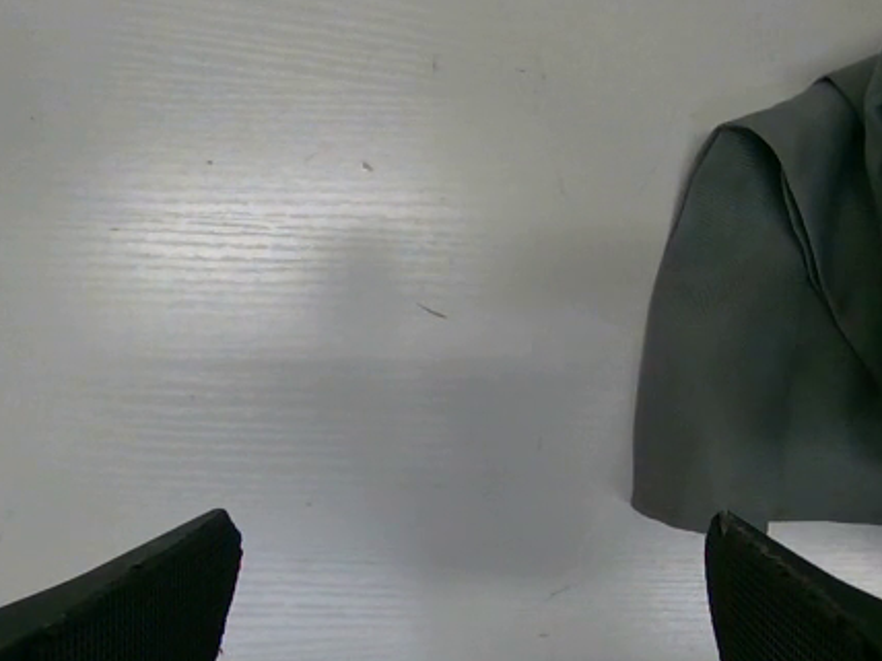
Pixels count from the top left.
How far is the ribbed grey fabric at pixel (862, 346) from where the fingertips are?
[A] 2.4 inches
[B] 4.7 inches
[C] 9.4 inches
[C] 9.4 inches
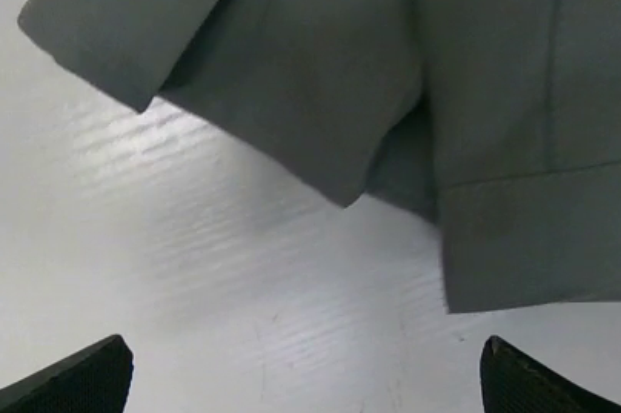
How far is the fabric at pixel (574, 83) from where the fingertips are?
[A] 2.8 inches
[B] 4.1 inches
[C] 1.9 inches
[B] 4.1 inches
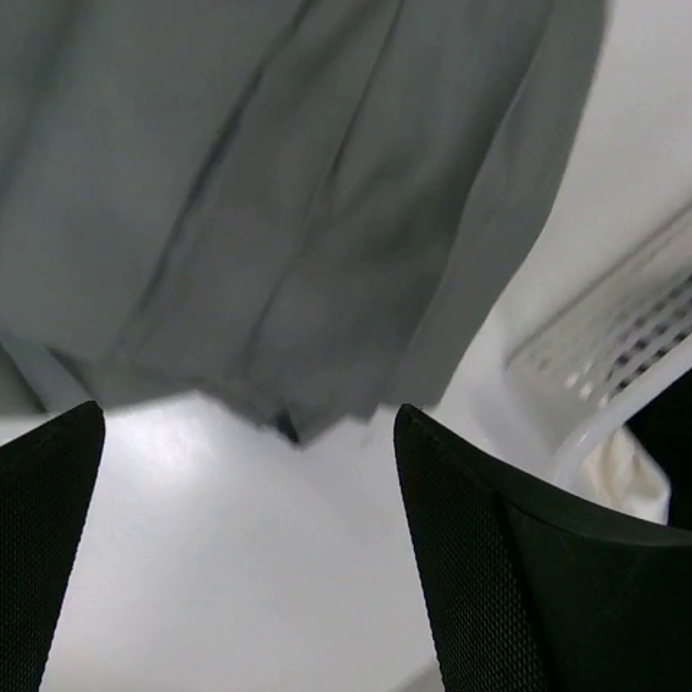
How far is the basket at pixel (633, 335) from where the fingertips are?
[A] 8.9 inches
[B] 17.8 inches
[A] 8.9 inches
